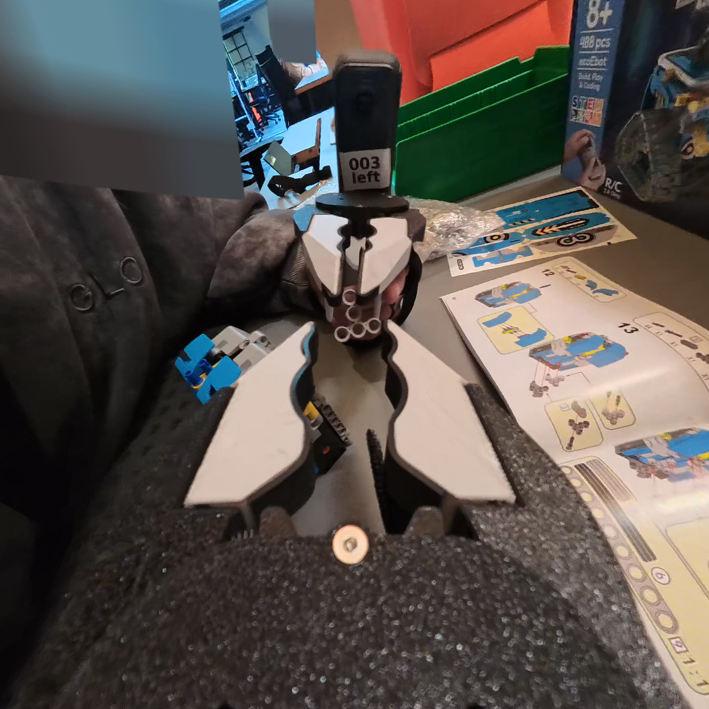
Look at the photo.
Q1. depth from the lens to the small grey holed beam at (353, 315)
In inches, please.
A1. 5.7 inches

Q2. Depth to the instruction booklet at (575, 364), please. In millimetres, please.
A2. 200 millimetres

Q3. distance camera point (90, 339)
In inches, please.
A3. 8.8 inches

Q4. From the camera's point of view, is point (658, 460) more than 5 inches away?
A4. yes

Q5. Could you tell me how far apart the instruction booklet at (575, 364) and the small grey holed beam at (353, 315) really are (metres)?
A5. 0.161 metres

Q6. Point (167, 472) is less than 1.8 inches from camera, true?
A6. no

